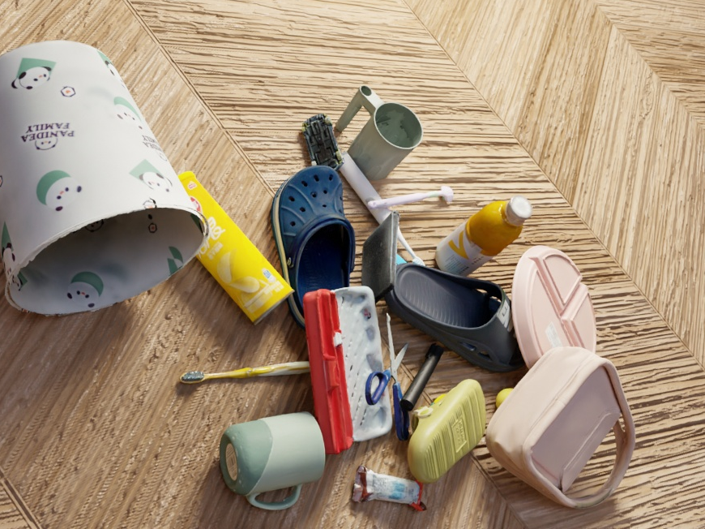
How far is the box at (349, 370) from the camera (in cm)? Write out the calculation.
Edges: (322, 288), (345, 449)
Actual size across the view: about 20.9 cm
Apparent size = sqrt((345 - 322)^2 + (449 - 288)^2) = 163 px
Focal length: about 740 px
Depth = focal length * actual size / apparent size = 740 * 20.9 / 163 = 94.9 cm
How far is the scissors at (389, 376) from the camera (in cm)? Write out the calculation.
Edges: (387, 313), (404, 439)
Actual size across the view: about 17.1 cm
Apparent size = sqrt((404 - 387)^2 + (439 - 313)^2) = 127 px
Depth = focal length * actual size / apparent size = 740 * 17.1 / 127 = 99.6 cm
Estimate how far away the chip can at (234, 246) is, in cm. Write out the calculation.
Edges: (178, 175), (285, 300)
Actual size across the view: about 21.6 cm
Apparent size = sqrt((285 - 178)^2 + (300 - 175)^2) = 165 px
Depth = focal length * actual size / apparent size = 740 * 21.6 / 165 = 96.9 cm
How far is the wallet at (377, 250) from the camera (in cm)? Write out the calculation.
Edges: (383, 220), (379, 300)
Actual size across the view: about 11.4 cm
Apparent size = sqrt((383 - 379)^2 + (300 - 220)^2) = 80 px
Depth = focal length * actual size / apparent size = 740 * 11.4 / 80 = 105.5 cm
